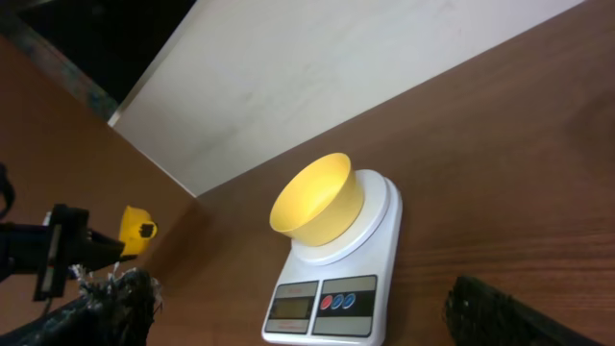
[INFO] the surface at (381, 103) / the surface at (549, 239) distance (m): 0.447
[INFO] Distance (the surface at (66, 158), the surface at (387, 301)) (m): 1.008
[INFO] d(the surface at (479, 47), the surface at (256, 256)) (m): 0.507
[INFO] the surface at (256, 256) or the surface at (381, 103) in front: surface at (256, 256)
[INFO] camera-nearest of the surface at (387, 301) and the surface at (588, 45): surface at (387, 301)
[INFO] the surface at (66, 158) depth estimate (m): 0.910
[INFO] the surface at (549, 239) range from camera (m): 0.235
